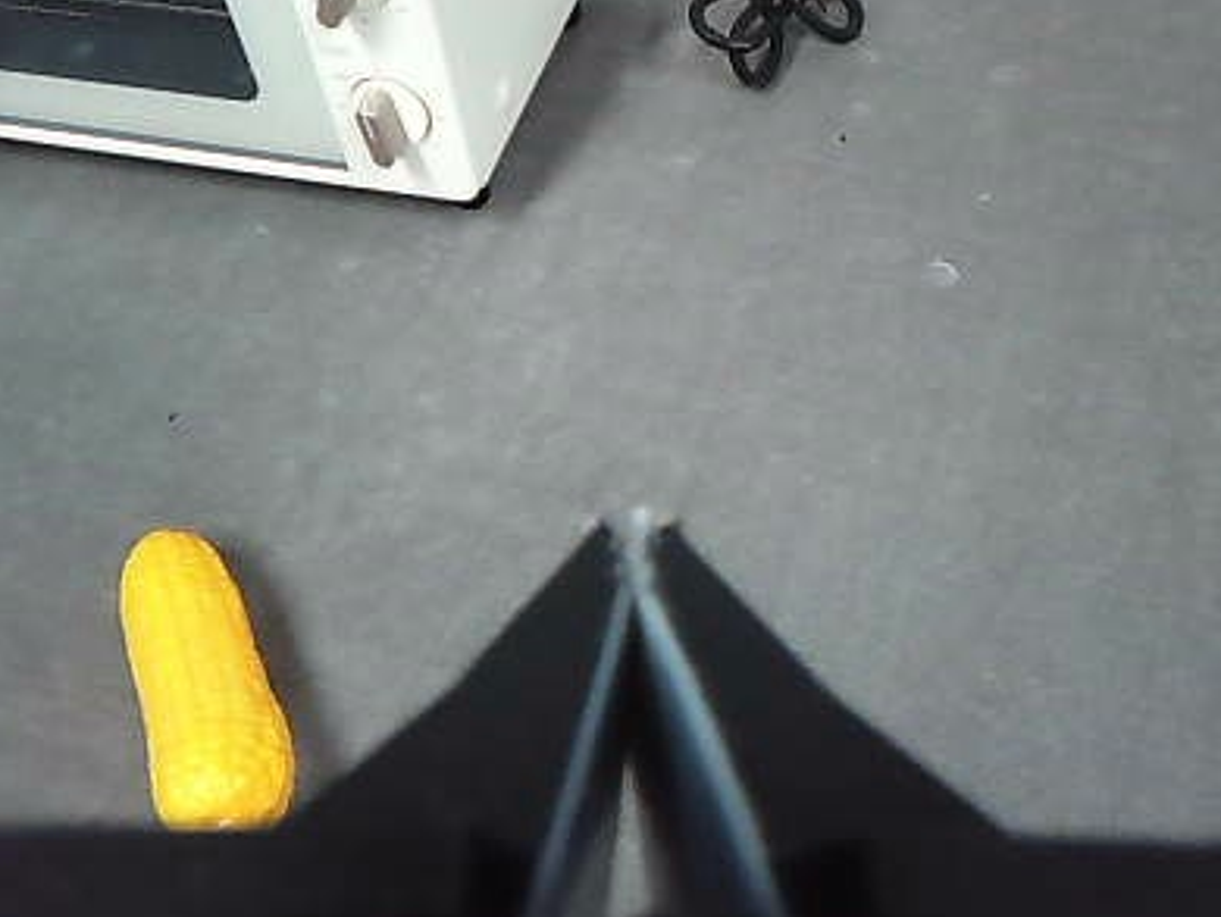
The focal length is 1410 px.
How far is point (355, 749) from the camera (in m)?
0.509
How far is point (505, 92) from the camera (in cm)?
66.9
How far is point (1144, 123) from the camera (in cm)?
69.8
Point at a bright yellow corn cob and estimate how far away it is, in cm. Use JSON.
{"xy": [220, 743], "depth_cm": 47.4}
